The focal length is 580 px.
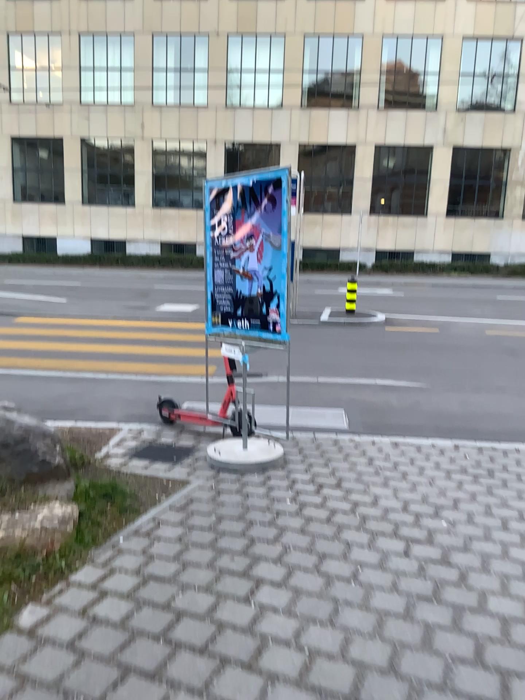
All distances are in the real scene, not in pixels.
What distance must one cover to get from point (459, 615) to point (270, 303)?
8.05ft

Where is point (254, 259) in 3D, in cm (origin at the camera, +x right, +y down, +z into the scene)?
(-5, -63, 443)

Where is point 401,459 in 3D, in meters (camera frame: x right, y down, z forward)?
(1.15, 0.96, 4.77)

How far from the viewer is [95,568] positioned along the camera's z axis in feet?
9.37

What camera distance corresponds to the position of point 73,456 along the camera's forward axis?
3.71 m

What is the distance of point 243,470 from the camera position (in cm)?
432

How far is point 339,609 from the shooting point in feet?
8.47

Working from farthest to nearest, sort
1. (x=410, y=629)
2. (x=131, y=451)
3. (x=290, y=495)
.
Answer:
1. (x=131, y=451)
2. (x=290, y=495)
3. (x=410, y=629)

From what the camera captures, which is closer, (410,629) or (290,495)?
(410,629)

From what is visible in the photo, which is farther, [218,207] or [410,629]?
[218,207]

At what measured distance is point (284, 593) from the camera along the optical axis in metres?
2.69

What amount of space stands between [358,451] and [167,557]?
237 centimetres

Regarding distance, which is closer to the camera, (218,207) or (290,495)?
(290,495)

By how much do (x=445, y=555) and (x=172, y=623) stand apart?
5.04 ft

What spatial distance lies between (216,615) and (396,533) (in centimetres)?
132

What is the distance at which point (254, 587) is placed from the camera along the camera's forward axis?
2723 millimetres

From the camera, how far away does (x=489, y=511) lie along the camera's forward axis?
3709 millimetres

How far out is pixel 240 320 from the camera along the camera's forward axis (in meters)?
4.65

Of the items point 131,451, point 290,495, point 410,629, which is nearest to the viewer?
point 410,629

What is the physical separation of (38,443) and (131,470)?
774mm

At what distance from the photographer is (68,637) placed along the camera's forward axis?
7.60 ft

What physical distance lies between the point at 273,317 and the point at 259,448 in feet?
3.64

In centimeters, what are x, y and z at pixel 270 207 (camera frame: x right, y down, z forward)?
(7, -98, 427)
